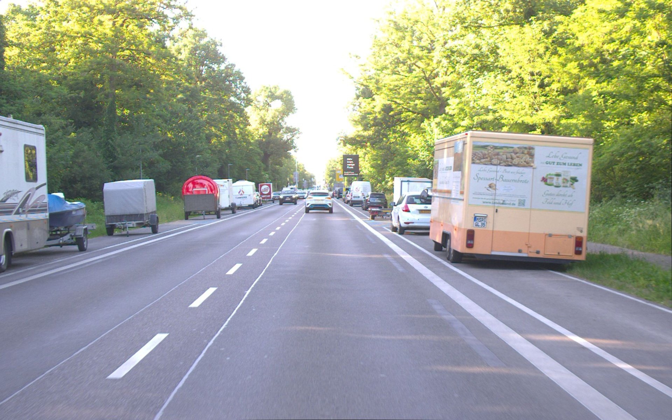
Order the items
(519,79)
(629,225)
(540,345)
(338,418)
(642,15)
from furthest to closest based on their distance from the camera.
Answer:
(519,79)
(642,15)
(629,225)
(540,345)
(338,418)

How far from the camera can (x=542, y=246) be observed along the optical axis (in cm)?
2369

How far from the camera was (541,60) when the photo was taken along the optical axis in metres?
60.2

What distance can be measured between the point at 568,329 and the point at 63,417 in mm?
6898

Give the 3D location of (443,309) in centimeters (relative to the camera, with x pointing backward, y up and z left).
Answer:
(-1526, -131, -140)

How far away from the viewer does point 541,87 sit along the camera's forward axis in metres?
58.6

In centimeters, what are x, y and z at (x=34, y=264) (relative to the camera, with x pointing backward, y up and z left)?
(-2547, -124, 636)

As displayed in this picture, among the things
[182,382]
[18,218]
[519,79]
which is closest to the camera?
[182,382]

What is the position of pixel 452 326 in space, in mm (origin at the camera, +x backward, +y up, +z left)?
(-13377, -1334, -1318)

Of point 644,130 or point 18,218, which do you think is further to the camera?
point 644,130

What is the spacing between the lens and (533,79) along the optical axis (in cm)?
6074

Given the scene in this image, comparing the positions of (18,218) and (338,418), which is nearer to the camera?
(338,418)

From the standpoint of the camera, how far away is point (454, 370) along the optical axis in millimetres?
10161

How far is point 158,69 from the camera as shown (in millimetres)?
74725

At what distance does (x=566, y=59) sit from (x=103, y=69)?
30455 mm

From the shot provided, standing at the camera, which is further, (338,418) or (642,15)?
(642,15)

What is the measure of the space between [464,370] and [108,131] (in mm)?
70495

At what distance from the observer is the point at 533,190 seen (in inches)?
931

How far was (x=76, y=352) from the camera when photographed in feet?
36.9

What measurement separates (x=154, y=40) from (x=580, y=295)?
193ft

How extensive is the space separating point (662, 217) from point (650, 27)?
8.58 meters

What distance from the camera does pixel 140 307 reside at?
50.7 ft

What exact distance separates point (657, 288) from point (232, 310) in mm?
8566
